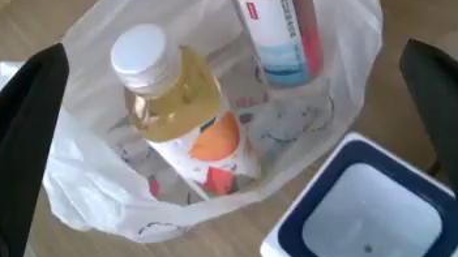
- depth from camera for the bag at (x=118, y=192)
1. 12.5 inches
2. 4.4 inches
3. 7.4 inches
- 1
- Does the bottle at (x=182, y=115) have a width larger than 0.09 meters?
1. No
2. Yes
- 1
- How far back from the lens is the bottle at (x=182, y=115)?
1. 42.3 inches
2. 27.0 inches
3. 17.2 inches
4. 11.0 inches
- 4
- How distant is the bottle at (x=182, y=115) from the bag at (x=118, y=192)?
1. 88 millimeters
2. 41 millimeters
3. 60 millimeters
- 1
